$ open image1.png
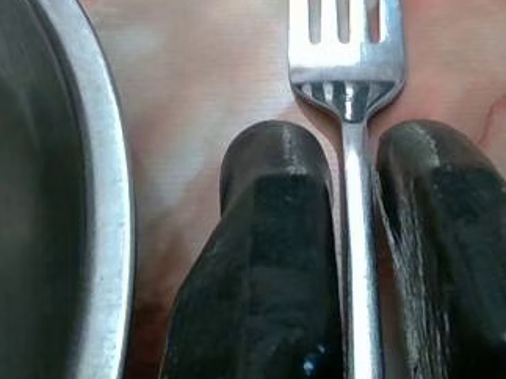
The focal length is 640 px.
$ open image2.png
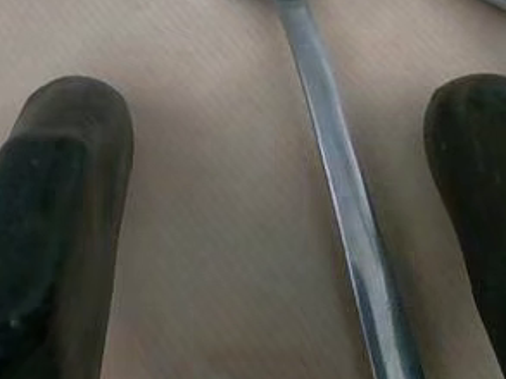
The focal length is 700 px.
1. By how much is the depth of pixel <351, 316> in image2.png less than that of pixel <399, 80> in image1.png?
30 millimetres.
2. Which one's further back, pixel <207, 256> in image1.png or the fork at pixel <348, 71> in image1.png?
The fork at pixel <348, 71> in image1.png.
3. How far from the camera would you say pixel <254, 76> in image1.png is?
126 millimetres.
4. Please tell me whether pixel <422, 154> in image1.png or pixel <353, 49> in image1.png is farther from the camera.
Pixel <353, 49> in image1.png.
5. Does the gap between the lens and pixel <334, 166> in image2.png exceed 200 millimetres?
No.
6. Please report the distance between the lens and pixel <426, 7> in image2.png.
116 millimetres.
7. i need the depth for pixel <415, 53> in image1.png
129 millimetres.
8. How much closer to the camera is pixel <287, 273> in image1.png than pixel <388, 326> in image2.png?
28 millimetres.
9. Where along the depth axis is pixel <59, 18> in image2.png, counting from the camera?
114 millimetres.
